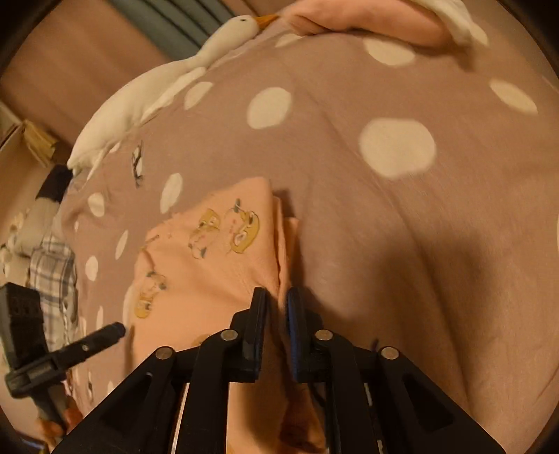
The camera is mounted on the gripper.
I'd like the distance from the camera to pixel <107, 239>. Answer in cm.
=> 41.5 centimeters
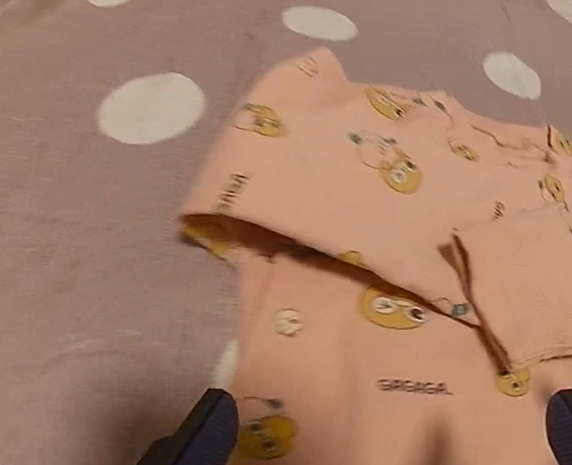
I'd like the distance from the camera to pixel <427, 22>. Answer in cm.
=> 37.9 centimeters
